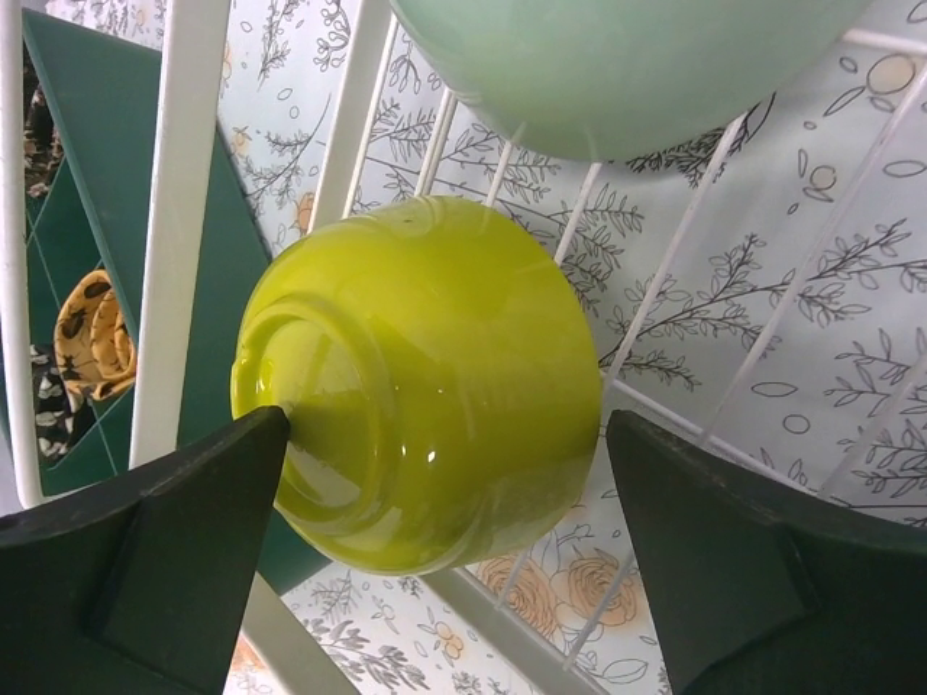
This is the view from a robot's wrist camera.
With respect to the fingers, the dark green compartmented tray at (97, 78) is located on the left.
The pale green bowl at (594, 80) has a depth from the camera of 11 centimeters.
Relative to the end effector, the pale green bowl at (594, 80) falls on the right.
The along-axis distance from the fingertips to the dark green compartmented tray works out to 18 centimeters.
